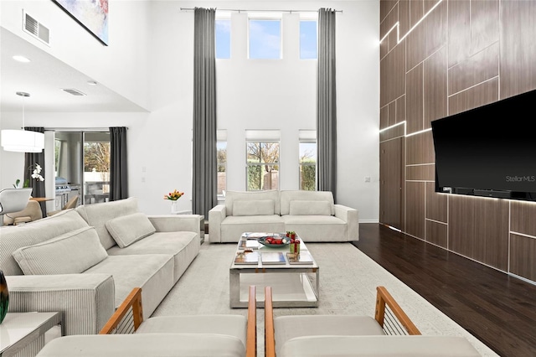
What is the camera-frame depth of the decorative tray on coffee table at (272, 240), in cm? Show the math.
Edge pixels: (258, 240), (290, 240)
Real size parallel to the image plane ≈ 32.8 cm
Apparent size = 290 - 258 = 32 px
Focal length ≈ 330 px
Distance = focal length * real size / apparent size = 330 * 32.8 / 32 = 338.2 cm
